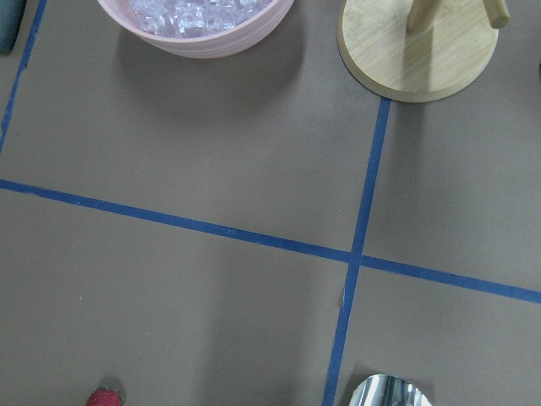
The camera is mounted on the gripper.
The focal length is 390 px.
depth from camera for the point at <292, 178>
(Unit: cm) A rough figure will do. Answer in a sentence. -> Along the camera's viewing axis, the point at <292, 178> is 38 centimetres out.
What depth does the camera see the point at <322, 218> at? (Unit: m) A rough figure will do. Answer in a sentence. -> In camera coordinates, the point at <322, 218> has a depth of 0.38 metres.
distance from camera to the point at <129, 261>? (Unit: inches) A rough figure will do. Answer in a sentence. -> Seen from the camera, the point at <129, 261> lies at a depth of 16 inches.
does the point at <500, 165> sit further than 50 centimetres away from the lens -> No.
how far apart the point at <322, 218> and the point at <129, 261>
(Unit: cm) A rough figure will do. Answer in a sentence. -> A string stretched from the point at <322, 218> to the point at <129, 261> would measure 20 centimetres.
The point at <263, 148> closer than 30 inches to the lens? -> Yes.
